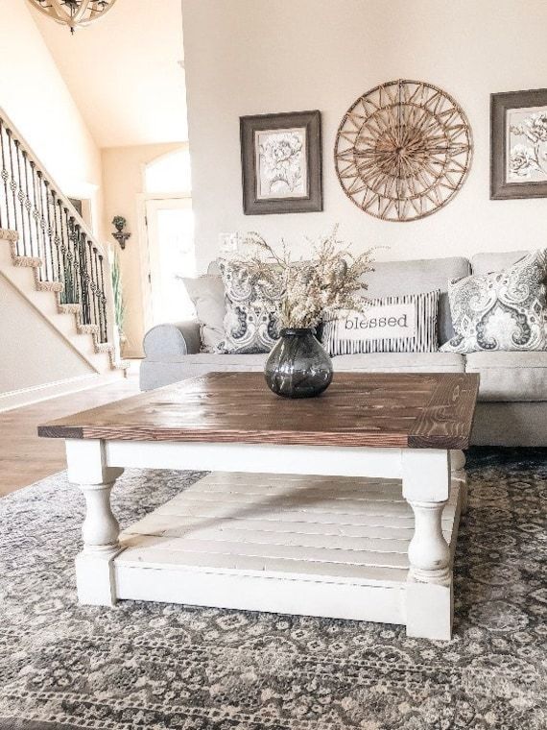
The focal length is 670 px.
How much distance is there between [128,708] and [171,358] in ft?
7.87

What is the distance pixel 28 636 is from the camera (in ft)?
5.17

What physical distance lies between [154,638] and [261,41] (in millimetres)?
3889

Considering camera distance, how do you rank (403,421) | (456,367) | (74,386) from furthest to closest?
(74,386), (456,367), (403,421)

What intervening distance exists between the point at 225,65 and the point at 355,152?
1043mm

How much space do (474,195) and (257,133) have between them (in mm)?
1452

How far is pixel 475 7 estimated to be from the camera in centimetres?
399

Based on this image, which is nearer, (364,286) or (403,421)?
(403,421)

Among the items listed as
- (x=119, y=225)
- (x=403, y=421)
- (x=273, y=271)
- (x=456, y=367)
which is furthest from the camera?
(x=119, y=225)

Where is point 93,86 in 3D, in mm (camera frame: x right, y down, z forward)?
(-2124, -3279, 7926)

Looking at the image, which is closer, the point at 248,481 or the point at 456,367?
the point at 248,481

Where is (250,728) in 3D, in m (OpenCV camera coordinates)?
(-0.04, 0.65, 1.21)

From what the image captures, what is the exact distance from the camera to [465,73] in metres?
4.05

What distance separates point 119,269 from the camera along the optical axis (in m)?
8.66

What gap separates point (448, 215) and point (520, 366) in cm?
159

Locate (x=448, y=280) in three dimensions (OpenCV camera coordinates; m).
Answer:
(0.95, -0.45, 3.64)

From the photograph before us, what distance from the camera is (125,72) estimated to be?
25.3 ft

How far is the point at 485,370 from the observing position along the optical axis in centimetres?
293

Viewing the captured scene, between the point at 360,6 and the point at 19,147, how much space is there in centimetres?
309

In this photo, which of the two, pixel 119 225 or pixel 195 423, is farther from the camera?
pixel 119 225

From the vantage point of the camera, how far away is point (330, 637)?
1.52m

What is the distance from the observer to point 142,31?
7211 mm

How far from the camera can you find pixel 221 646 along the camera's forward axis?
1.50 metres
